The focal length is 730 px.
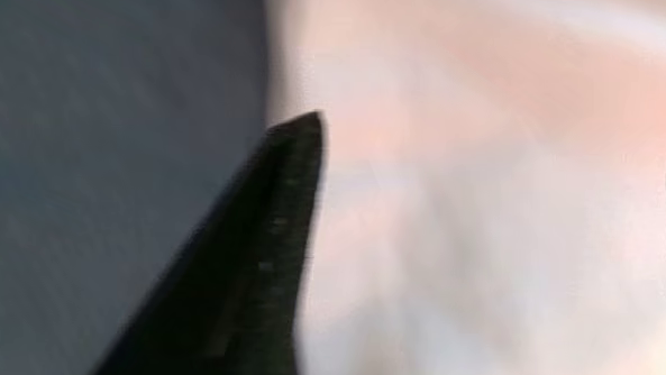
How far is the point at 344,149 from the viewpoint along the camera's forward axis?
16.8 cm

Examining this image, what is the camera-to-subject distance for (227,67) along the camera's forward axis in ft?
0.487

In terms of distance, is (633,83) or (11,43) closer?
(11,43)

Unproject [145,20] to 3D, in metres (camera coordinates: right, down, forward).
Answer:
(-0.033, -0.030, 0.137)

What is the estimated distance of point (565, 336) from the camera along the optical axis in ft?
0.658

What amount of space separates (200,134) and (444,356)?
8.8 cm

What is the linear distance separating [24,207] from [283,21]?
60 mm

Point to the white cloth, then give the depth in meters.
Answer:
(575, 51), 0.174 meters

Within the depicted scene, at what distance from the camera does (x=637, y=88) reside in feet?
0.607

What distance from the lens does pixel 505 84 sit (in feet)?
0.575

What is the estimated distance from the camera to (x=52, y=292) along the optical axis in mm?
161

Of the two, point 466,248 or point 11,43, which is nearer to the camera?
point 11,43

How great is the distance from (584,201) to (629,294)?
1.35 inches

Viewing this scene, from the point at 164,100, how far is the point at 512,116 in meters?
0.084

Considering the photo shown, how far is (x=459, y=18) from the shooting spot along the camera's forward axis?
0.162m

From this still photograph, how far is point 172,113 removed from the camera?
149 millimetres

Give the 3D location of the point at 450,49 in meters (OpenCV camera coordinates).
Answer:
(0.027, -0.032, 0.166)
